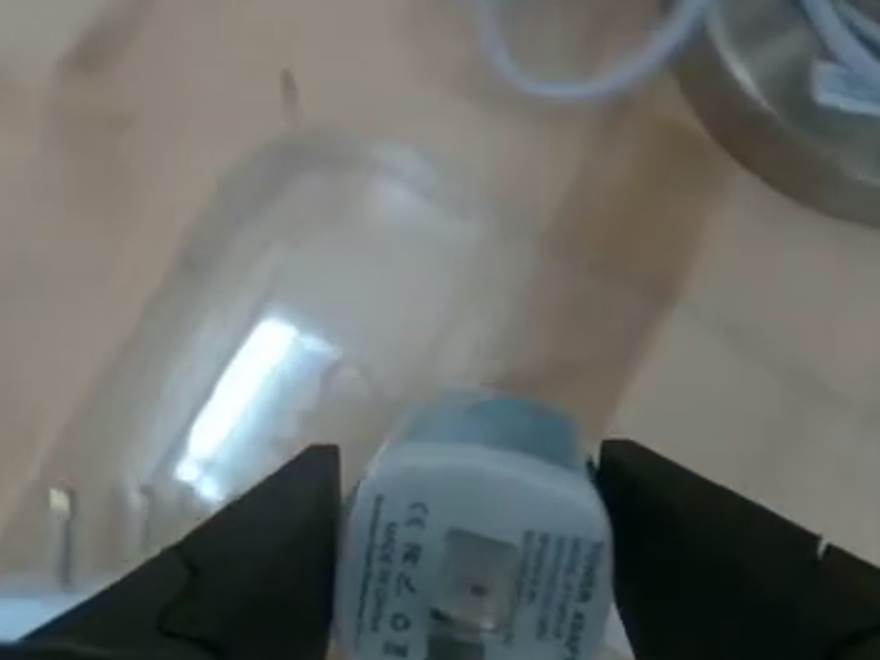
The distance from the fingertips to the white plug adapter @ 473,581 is 0.025 meters.
